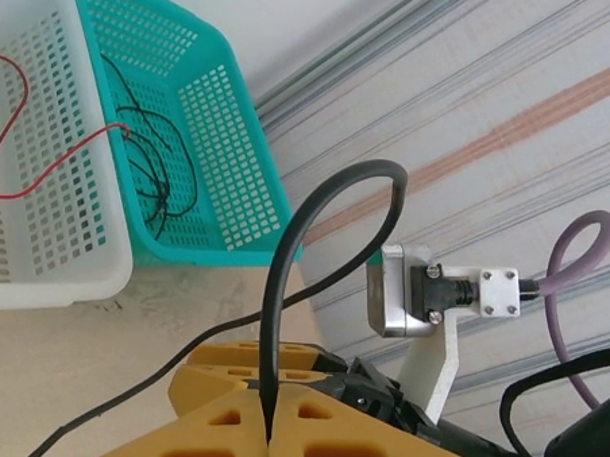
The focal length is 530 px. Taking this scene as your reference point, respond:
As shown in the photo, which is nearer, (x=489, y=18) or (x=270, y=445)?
(x=270, y=445)

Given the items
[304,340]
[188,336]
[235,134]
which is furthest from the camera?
[304,340]

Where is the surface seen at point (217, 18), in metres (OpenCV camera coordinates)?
(-0.132, -0.320, 0.784)

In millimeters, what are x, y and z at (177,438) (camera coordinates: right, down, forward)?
(-18, 29, 72)

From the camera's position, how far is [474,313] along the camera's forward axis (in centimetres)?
22.2

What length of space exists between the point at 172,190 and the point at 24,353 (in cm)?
28.9

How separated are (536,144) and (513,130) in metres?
0.037

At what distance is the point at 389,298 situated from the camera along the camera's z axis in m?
0.223

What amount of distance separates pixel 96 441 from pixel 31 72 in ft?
1.131

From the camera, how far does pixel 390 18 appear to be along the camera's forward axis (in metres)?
0.835

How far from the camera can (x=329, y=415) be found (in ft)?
0.261

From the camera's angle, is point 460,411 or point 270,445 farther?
point 460,411

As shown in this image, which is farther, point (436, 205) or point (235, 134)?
point (436, 205)

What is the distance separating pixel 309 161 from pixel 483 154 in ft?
0.944

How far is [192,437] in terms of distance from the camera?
0.072 metres

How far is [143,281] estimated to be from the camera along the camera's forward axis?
1.826 feet

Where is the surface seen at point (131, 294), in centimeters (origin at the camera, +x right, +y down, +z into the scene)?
(-18.0, 6.9, 53.5)

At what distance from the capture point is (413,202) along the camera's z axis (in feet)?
2.696

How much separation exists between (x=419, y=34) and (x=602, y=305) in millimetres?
467

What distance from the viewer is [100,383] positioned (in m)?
0.462

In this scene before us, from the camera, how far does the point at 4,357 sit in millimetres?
399

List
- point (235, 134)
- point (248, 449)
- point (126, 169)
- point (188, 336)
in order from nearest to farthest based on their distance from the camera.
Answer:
point (248, 449), point (126, 169), point (188, 336), point (235, 134)

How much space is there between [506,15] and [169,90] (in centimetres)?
49.4
